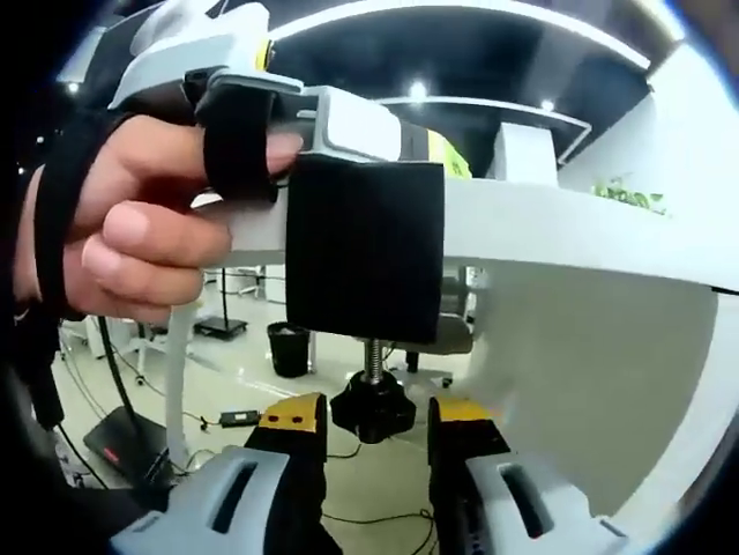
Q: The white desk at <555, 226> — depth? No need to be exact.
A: approx. 6 centimeters
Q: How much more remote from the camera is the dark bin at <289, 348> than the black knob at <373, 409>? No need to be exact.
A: approx. 122 centimeters
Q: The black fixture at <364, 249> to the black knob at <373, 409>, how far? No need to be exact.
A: approx. 7 centimeters
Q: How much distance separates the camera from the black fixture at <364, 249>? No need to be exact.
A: approx. 7 centimeters
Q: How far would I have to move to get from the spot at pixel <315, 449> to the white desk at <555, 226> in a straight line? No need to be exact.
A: approx. 10 centimeters
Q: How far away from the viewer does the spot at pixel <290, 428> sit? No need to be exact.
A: approx. 7 centimeters
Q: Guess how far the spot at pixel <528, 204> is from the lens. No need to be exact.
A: approx. 6 centimeters
